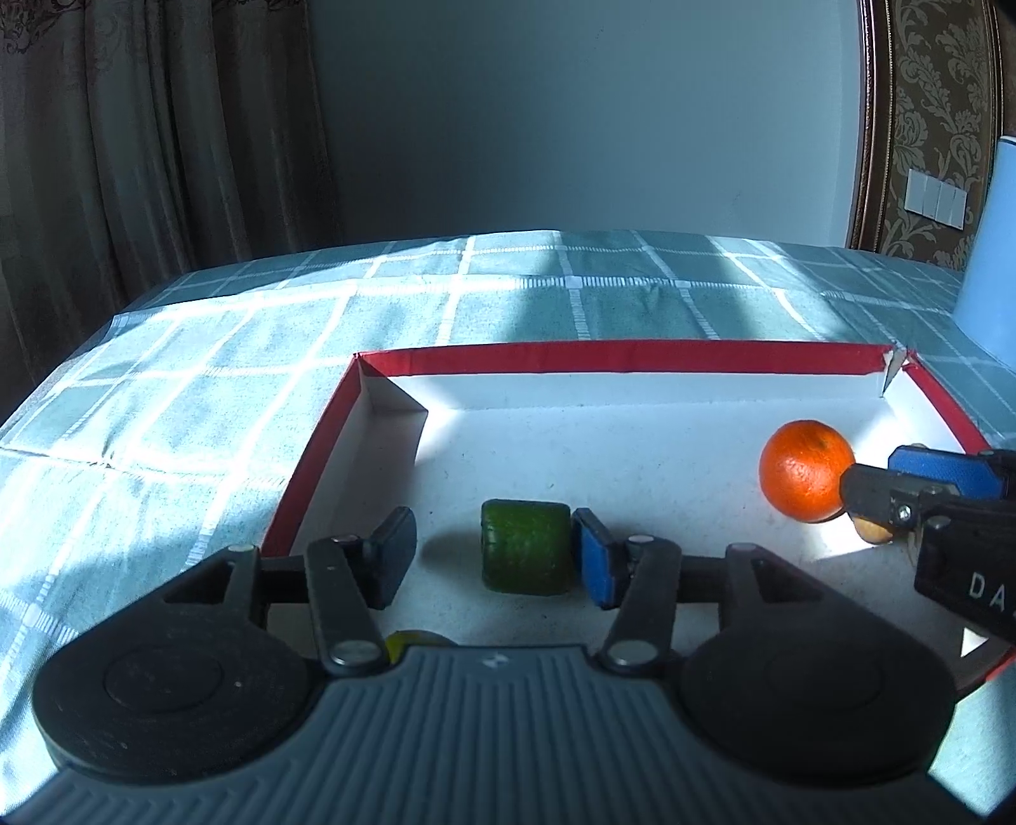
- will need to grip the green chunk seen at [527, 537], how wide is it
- approximately 2.6 centimeters
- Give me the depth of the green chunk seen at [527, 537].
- approximately 13.4 centimeters
